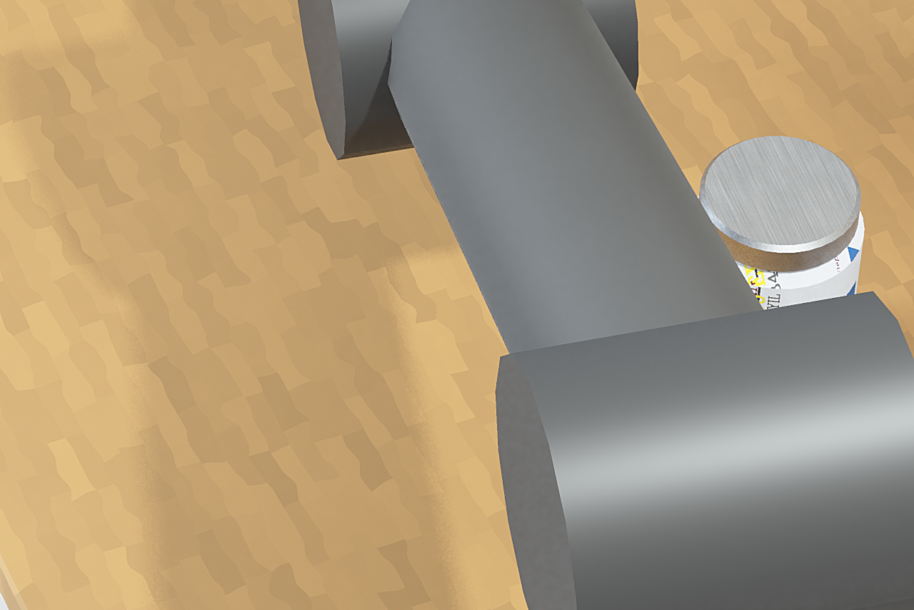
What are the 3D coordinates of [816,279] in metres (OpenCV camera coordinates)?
(0.141, -0.010, 1.363)

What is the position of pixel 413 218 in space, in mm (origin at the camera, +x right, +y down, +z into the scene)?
(-19, -37, 1509)

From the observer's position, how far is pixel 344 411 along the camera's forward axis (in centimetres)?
143.6

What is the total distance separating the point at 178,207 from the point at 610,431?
58.5cm

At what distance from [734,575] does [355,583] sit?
433 millimetres

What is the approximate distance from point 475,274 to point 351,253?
376 millimetres

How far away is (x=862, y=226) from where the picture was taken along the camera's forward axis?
1.383m

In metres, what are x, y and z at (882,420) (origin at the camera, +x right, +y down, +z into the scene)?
(0.118, 0.032, 0.965)

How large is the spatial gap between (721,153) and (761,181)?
0.072 ft

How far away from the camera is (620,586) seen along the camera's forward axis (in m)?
0.954

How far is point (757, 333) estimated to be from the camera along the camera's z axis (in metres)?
0.984

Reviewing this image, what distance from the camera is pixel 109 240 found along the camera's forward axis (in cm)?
150.0

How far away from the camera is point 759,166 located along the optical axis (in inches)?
54.26

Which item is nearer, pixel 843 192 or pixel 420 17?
pixel 420 17

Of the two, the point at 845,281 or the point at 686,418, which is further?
the point at 845,281

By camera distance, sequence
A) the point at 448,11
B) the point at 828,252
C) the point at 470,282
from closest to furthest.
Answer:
the point at 448,11 → the point at 828,252 → the point at 470,282

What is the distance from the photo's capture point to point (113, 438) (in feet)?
4.676

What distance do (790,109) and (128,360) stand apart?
1.062 ft

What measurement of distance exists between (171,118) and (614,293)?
0.552 metres

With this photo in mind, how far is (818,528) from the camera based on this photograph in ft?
3.154

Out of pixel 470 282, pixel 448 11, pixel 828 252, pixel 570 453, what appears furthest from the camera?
pixel 470 282

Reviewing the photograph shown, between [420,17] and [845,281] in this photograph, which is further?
[845,281]

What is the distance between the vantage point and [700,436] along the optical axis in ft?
3.145
